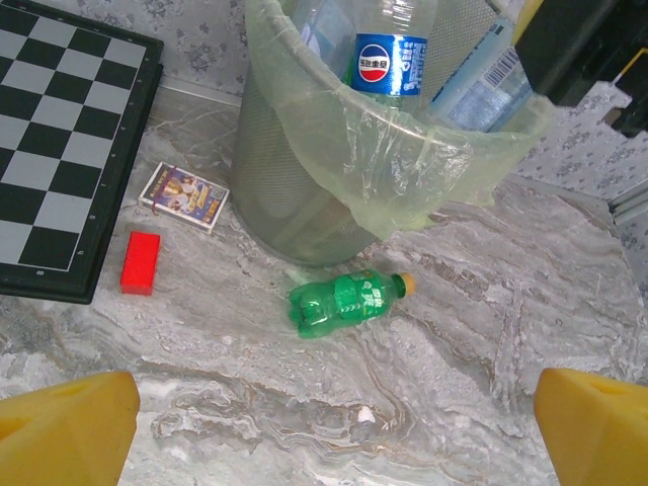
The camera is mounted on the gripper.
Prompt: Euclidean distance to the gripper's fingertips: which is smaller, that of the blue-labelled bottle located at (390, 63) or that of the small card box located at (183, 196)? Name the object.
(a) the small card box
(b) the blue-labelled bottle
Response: (b)

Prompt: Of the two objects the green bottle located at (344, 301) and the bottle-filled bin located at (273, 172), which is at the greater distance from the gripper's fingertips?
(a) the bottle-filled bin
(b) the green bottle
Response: (b)

